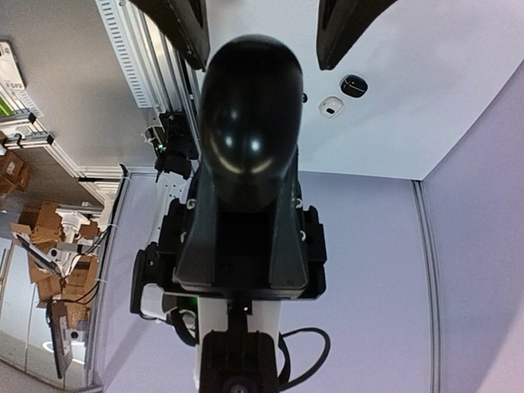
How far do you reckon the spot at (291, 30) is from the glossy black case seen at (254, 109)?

Looks like 46.4 cm.

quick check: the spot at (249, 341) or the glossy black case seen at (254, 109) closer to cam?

The closer one is the glossy black case seen at (254, 109).

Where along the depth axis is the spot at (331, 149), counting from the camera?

74.5 cm, roughly.

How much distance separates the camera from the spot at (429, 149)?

Its depth is about 70.2 cm.

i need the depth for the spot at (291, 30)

About 42.7 cm.

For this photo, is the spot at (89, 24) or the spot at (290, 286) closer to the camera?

the spot at (290, 286)

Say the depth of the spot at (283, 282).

13.8 cm from the camera.

